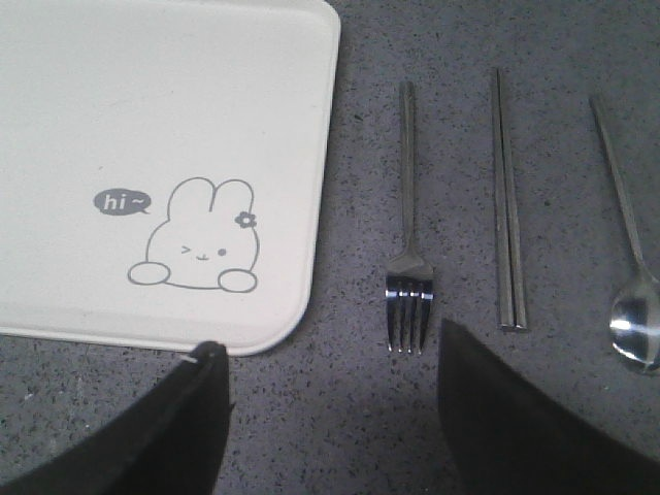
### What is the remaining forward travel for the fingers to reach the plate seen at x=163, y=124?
0.224m

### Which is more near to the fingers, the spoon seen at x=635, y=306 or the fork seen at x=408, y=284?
The fork

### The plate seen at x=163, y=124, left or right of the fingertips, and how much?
Left: 0.107m

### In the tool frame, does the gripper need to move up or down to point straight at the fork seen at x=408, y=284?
Down

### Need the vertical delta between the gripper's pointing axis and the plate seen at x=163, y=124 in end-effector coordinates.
Up: 0.024m

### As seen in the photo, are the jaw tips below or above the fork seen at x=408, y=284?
Below

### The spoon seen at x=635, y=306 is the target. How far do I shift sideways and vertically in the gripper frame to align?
Right: 0.155m, down: 0.056m

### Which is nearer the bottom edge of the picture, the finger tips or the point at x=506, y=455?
The point at x=506, y=455

